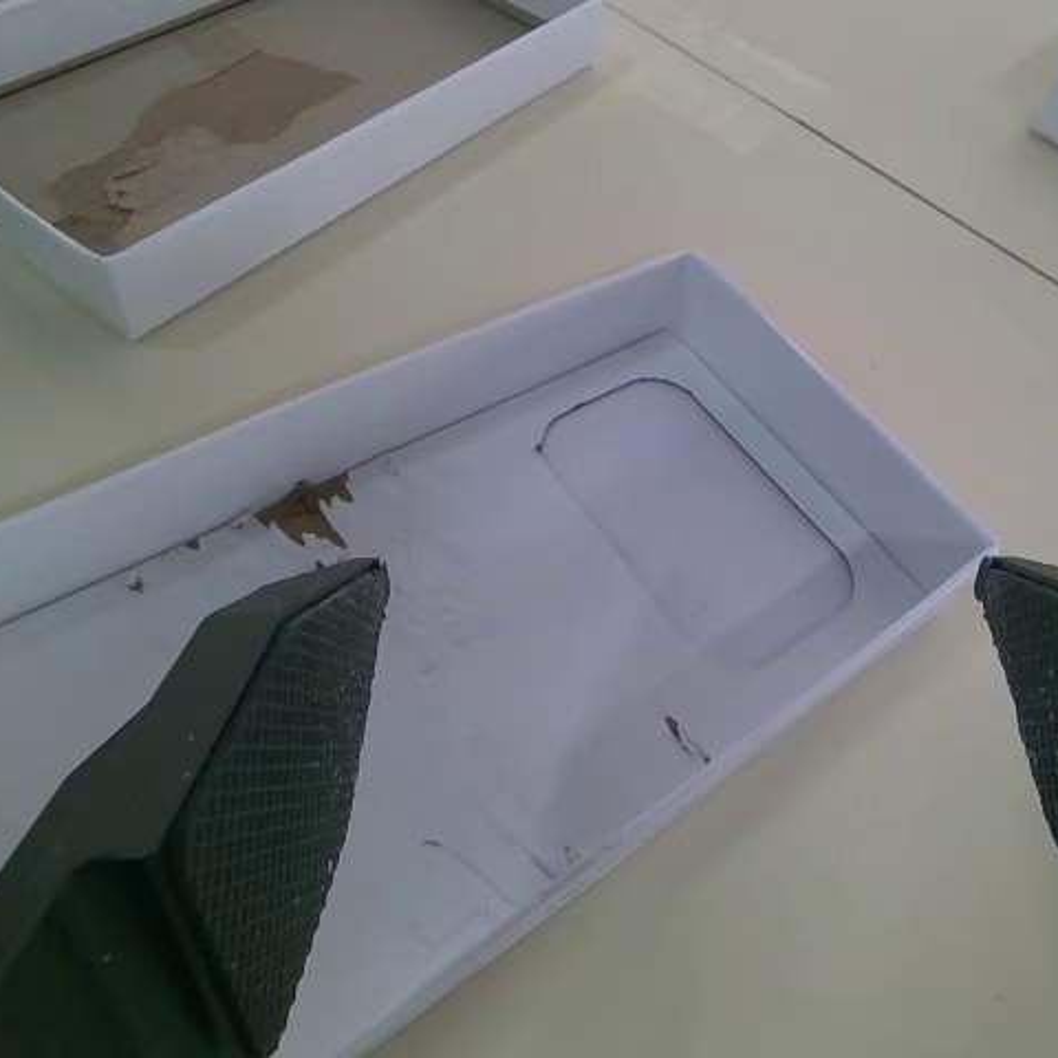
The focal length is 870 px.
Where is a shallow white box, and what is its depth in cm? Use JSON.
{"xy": [651, 538], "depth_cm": 18.9}
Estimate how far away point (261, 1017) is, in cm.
6.6
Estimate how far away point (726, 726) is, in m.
0.166
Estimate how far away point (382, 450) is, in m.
0.190
